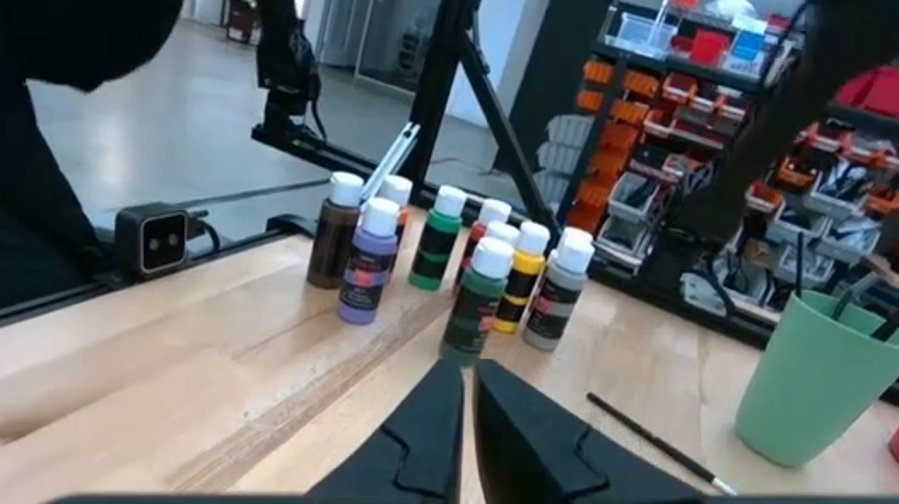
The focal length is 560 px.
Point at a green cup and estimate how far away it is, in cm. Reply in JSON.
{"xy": [828, 369], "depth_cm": 39.9}
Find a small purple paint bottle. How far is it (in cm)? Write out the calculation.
Pixel: (371, 255)
Edges: (354, 324), (386, 198)
Span in pixels = sqrt((386 - 354)^2 + (324 - 198)^2) = 130 px
Real span: about 10.5 cm
Depth = focal length * real span / span in pixels = 560 * 10.5 / 130 = 45.2 cm
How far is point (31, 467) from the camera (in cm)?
26.0
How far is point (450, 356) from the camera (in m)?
0.44
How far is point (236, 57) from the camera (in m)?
5.32
